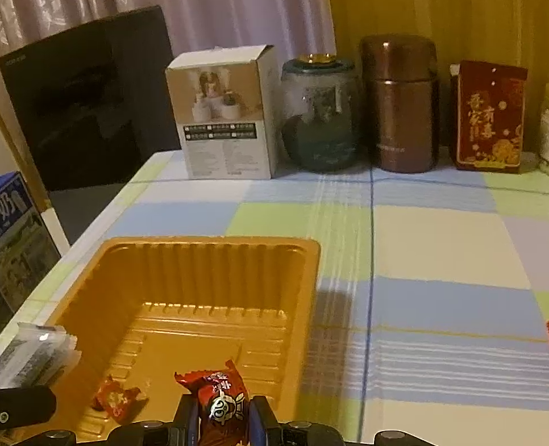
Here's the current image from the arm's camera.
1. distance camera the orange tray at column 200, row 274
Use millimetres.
approx. 399 millimeters
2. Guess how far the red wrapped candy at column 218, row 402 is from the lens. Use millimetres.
approx. 131 millimeters
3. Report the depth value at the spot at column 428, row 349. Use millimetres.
approx. 336 millimeters
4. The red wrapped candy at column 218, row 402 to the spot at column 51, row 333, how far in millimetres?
approx. 126 millimeters
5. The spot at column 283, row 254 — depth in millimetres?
approx. 380 millimeters
